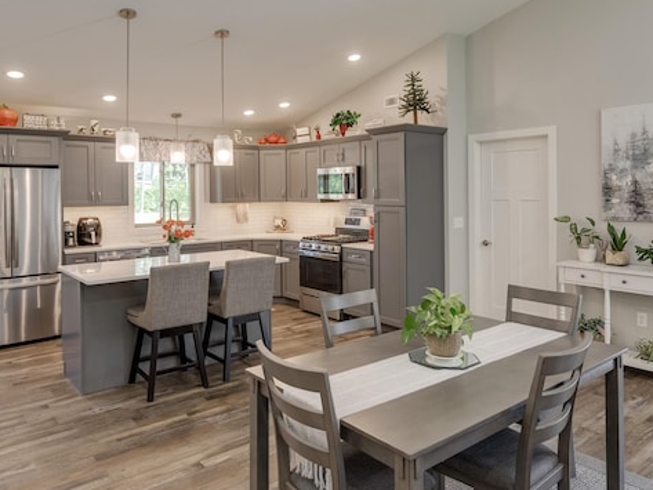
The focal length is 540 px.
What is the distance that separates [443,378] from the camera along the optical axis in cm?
208

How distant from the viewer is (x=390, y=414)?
1757 millimetres

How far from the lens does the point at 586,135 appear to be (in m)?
4.68

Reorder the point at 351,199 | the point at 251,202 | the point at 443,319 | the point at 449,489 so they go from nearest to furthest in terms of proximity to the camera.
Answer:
the point at 443,319 → the point at 449,489 → the point at 351,199 → the point at 251,202

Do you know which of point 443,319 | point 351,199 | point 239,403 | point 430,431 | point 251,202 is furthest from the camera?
point 251,202

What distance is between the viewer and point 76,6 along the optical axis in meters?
3.93

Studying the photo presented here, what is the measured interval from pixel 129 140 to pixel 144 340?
5.28 ft

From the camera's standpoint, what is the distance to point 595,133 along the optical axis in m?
4.62

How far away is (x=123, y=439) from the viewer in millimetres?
3334

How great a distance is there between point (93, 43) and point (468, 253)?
13.3ft

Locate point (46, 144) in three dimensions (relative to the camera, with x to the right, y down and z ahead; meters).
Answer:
(-2.82, -1.02, 5.55)

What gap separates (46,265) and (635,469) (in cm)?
529

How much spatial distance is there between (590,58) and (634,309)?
7.14 feet

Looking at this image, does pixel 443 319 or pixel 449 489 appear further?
pixel 449 489

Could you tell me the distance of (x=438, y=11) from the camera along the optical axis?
494 centimetres

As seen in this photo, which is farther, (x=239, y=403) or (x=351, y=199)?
(x=351, y=199)

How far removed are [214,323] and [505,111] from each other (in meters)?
3.42

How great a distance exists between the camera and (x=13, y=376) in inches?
178

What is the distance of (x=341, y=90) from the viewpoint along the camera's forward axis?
6740 mm

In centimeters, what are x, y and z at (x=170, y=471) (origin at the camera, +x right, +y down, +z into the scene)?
(-83, 121, 294)

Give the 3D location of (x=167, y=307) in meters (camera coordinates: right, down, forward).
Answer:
(-1.13, 0.44, 3.91)

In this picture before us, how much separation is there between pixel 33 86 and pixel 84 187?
1259 mm
